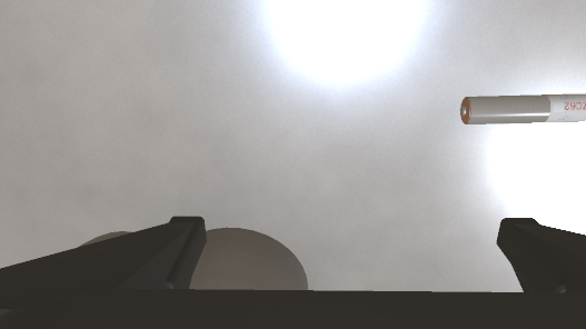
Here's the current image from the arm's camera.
Would you say the point at 37,202 is left or right of the gripper?
Answer: left
Operator question: how far should I jog the arm left/right and up/down to center on the battery? I need it in inches. Use signs: + is right and down.
Answer: (+2.7, -0.7)
Tell me the gap between the fingertips and the point at 379,78. I need it in inches.
Answer: 2.8
Q: lateral offset of the point at 149,198 from the end effector's fingertips. I need it in inches. Positive means right.
Answer: -3.2
How far in the gripper's pointing direction does the point at 149,198 lie beyond the fingertips? I need it in inches.
Answer: 2.6
If the gripper moves 3 inches in the direction it points, is it still short of the battery, or not? Write 1 for yes and 0 for no.
Answer: 0
